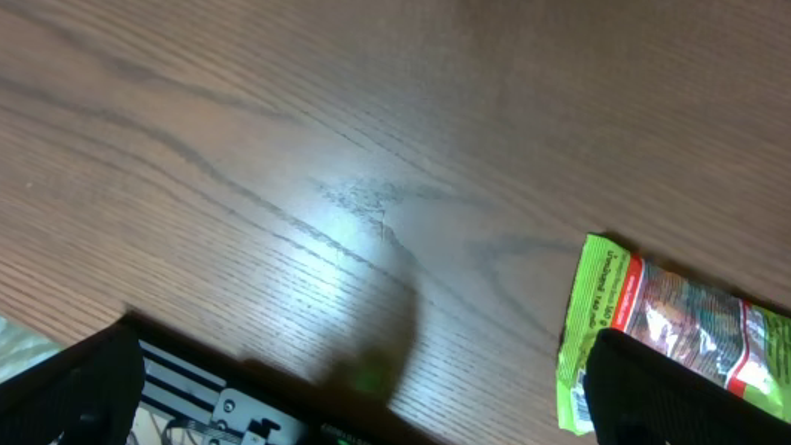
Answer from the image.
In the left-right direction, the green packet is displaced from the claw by 0.244 m to the right.
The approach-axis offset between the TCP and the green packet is 0.144 m.
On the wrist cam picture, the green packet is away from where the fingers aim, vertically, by 0.148 m down.
